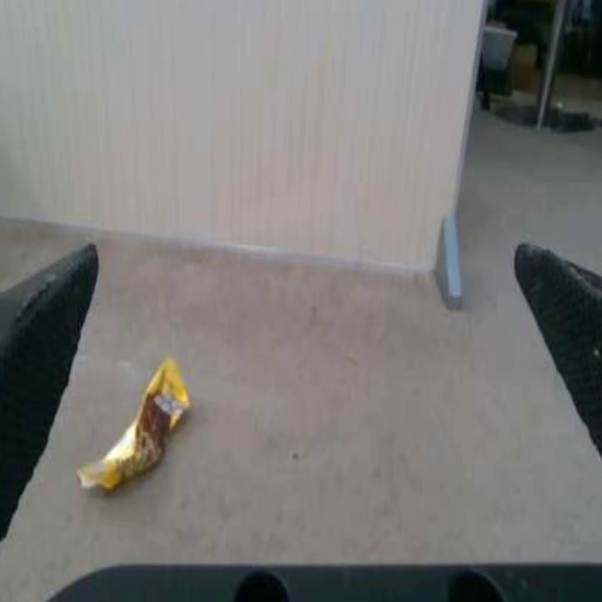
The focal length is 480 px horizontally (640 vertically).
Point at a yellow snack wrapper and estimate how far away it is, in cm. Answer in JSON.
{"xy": [140, 440], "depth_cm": 63.9}
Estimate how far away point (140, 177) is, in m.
1.170
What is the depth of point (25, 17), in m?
1.072
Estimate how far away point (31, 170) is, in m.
1.205
